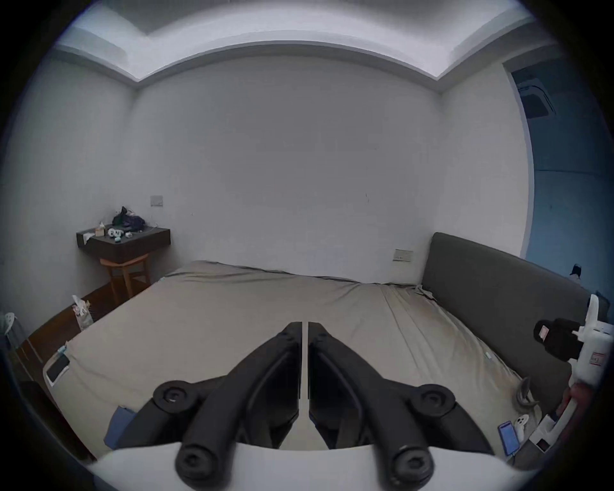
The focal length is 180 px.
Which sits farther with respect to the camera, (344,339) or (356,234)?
(356,234)

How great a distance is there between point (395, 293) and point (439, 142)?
4.444ft

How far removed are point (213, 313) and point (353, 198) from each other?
3.806ft

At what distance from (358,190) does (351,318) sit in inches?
34.63

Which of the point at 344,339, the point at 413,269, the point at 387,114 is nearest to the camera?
the point at 344,339

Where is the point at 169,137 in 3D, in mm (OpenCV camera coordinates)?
(-1237, -979, 1125)

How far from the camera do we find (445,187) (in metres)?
1.226

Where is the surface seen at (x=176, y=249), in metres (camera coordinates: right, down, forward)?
(-1.186, 0.033, 1.376)

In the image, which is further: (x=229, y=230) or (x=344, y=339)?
(x=229, y=230)

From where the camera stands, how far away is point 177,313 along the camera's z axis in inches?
27.57

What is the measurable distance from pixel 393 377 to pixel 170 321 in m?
0.965

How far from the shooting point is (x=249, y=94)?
1.068 meters

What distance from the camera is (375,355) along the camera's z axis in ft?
2.086

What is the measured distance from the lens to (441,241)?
3.895ft

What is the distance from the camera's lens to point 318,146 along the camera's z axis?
46.73 inches

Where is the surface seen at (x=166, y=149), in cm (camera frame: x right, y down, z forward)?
(-125.9, -86.4, 115.3)

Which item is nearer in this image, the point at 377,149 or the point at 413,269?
the point at 377,149

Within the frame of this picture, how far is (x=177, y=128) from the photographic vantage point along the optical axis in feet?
3.643

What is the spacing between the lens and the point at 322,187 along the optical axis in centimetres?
125.9

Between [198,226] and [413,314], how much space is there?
1.716m

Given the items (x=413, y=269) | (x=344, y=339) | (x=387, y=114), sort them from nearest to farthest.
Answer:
(x=344, y=339) → (x=387, y=114) → (x=413, y=269)

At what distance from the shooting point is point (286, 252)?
1.378 meters

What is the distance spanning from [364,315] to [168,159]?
1940 millimetres
